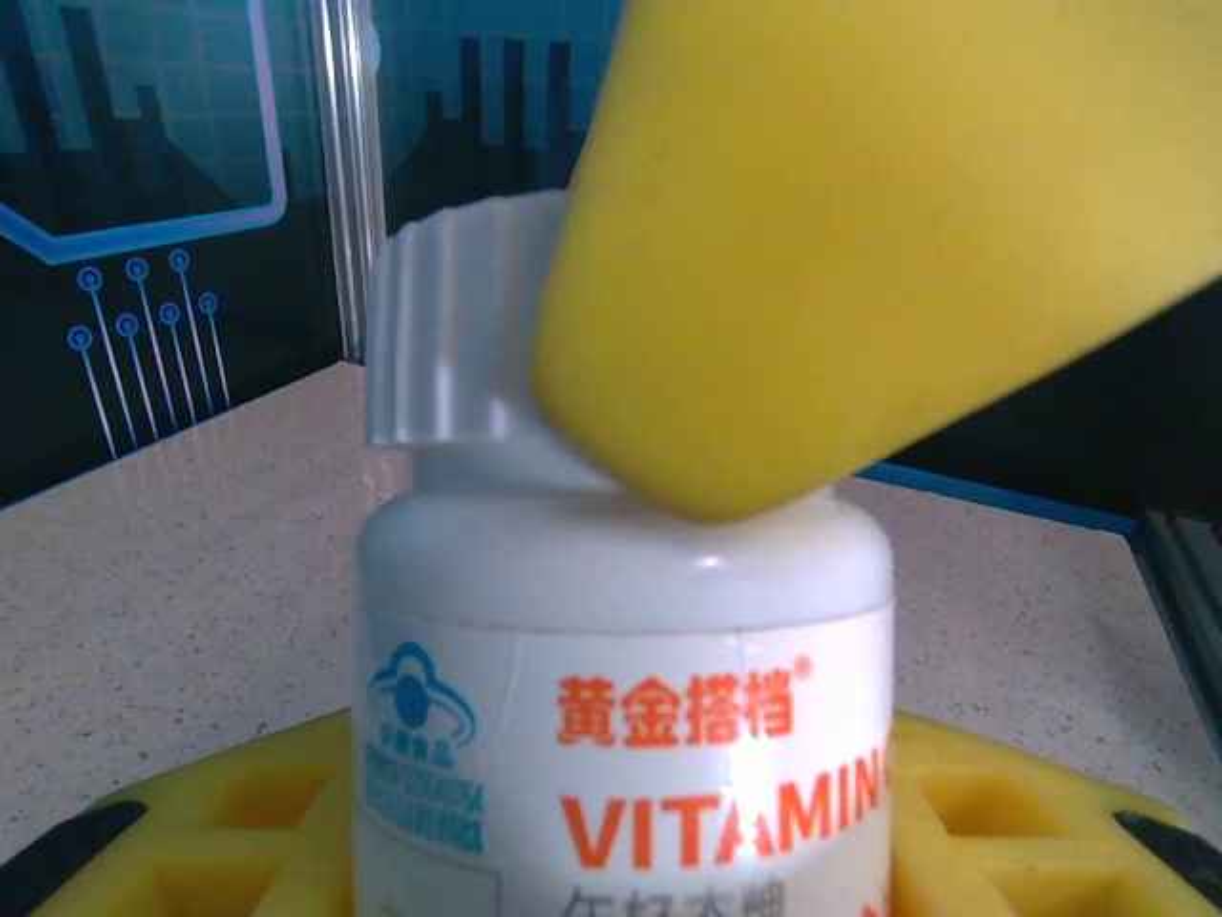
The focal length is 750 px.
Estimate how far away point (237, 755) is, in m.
0.07
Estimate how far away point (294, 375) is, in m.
0.73
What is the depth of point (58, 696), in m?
0.35
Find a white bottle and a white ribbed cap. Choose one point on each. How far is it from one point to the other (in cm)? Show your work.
White bottle: pixel (621, 705), depth ≈ 4.7 cm
White ribbed cap: pixel (461, 276), depth ≈ 5.3 cm
Gap in the image plane ≈ 3.1 cm
Depth gap = 5.3 - 4.7 = 0.6 cm
Total distance = √(gap in the image plane² + depth gap²) = √(3.1² + 0.6²) = 3.2 cm
